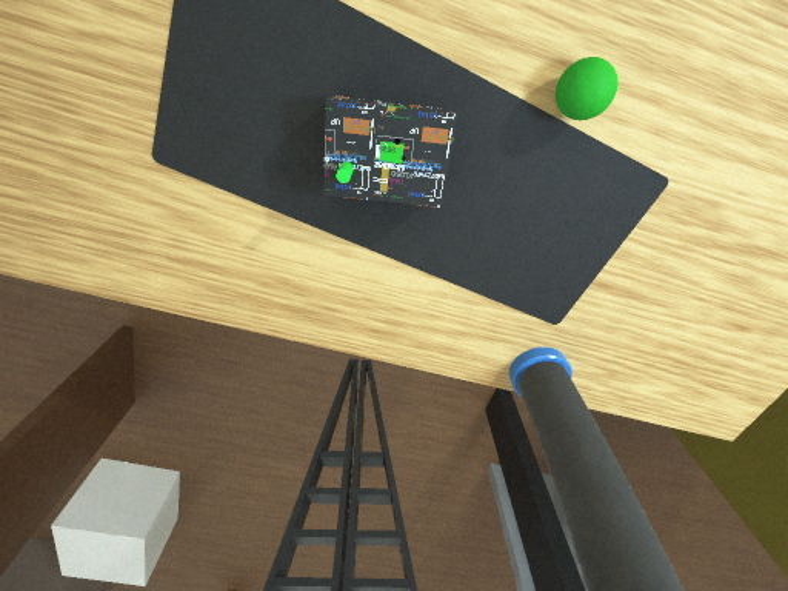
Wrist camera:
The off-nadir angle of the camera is 30 deg.
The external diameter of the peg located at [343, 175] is 13 mm.
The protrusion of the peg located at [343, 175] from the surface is 34 mm.
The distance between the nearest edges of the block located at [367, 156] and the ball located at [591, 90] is 105 mm.
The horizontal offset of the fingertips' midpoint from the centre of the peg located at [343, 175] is 35 mm.
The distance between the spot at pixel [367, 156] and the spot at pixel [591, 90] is 222 mm.
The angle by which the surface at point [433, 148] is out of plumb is 90 deg.
